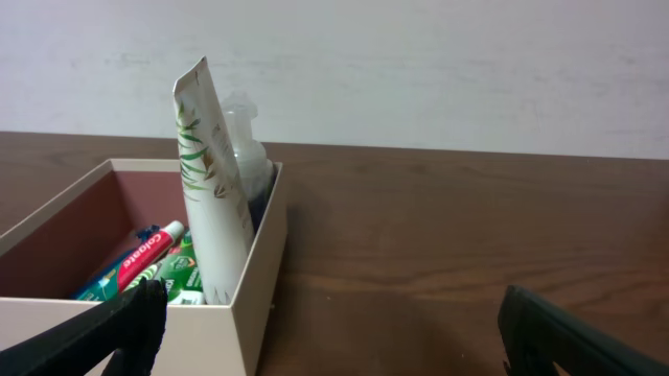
Out of pixel (174, 229) and pixel (248, 171), which is closer in? Return JSON.
=> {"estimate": "pixel (248, 171)"}
How far is pixel (276, 310) from pixel (174, 229) in cm? Round it. Return JSON.
=> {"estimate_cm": 16}
What is the direct line distance between pixel (115, 171) and pixel (147, 312) in cm? Round it. Return JSON.
=> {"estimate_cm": 33}
In terms of depth, which comes first from the camera: pixel (115, 171) or pixel (158, 156)? Return JSON.
=> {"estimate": "pixel (115, 171)"}
Is pixel (308, 97) nearer the camera than pixel (276, 310) is? Return JSON.
=> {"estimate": false}
Estimate the camera's range to pixel (147, 312). Report lengths in cm. Round it. Return JSON.
=> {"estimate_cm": 9}
